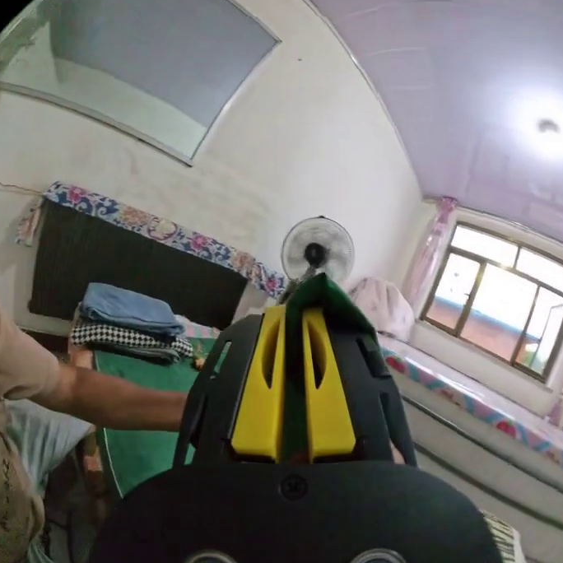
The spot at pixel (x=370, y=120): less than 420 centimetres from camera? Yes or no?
yes
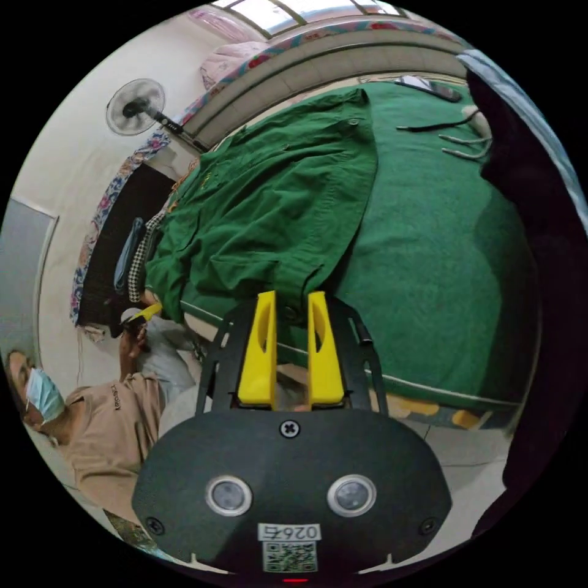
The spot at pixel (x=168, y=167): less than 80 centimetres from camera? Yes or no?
no
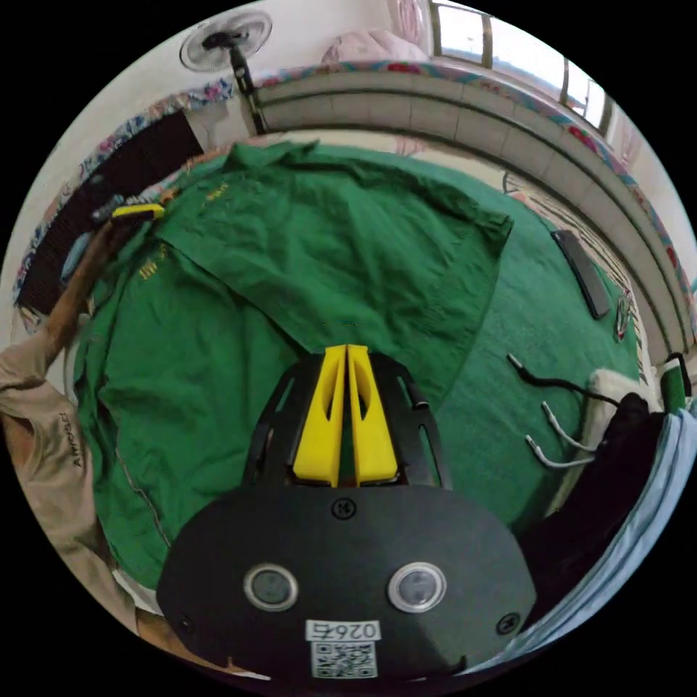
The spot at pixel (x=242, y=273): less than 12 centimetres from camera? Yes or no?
no
